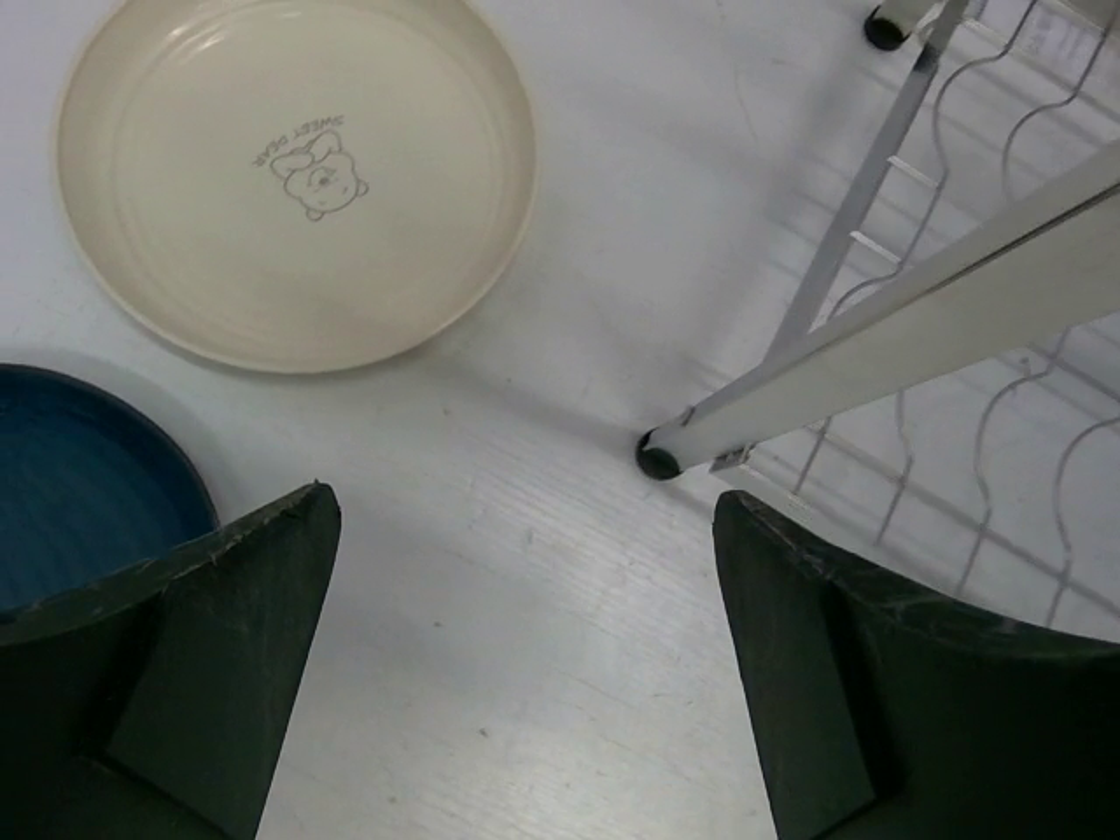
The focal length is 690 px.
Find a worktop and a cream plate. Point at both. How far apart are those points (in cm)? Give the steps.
Worktop: pixel (508, 700), depth ≈ 28.4 cm
Cream plate: pixel (294, 175), depth ≈ 30.4 cm
Difference across the image ≈ 24.5 cm
Depth difference = 30.4 - 28.4 = 2.0 cm
Distance = sqrt(difference across the image^2 + depth difference^2) = sqrt(24.5^2 + 2.0^2) = 24.6 cm
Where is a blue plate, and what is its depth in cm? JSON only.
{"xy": [79, 473], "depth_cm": 26.9}
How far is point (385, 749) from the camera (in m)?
0.274
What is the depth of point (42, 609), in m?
0.082
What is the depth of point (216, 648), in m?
0.098
